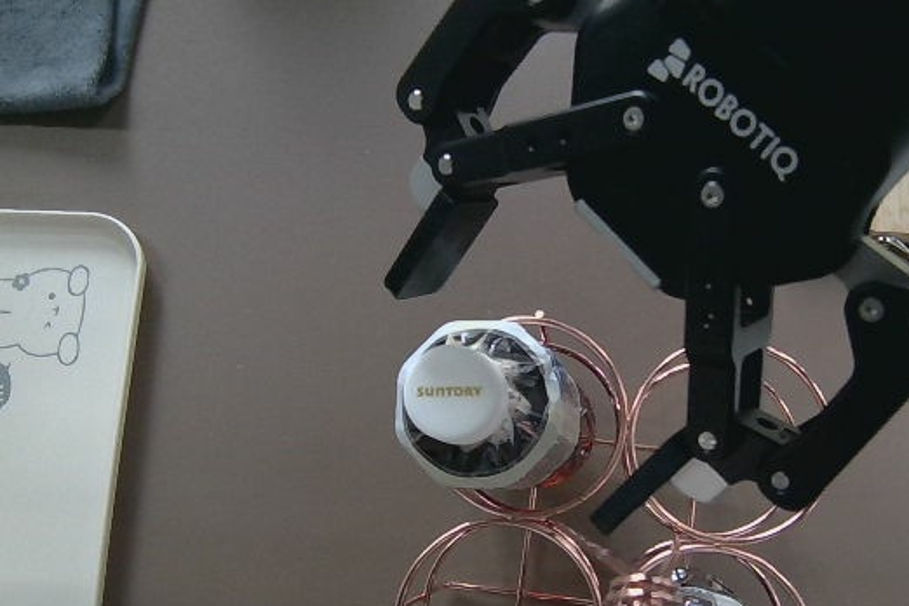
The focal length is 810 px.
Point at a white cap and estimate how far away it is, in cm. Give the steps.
Pixel: (455, 389)
Endpoints: (403, 395), (507, 395)
Apparent span = 507 - 403 = 104 px
Real span ≈ 3.2 cm
Depth = focal length · real span / apparent span = 810 · 3.2 / 104 = 24.9 cm
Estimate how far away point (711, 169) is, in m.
0.172
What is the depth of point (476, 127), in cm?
21.1
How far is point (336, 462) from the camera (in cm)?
46.1
